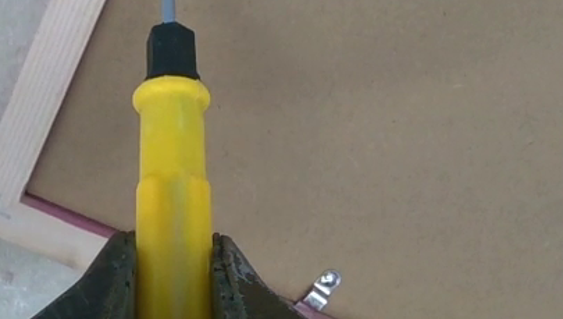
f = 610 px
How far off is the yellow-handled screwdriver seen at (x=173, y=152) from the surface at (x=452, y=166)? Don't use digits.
Thirteen centimetres
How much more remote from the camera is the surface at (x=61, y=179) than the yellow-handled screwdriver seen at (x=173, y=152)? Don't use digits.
Eight centimetres
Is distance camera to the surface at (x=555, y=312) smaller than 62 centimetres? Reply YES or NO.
YES
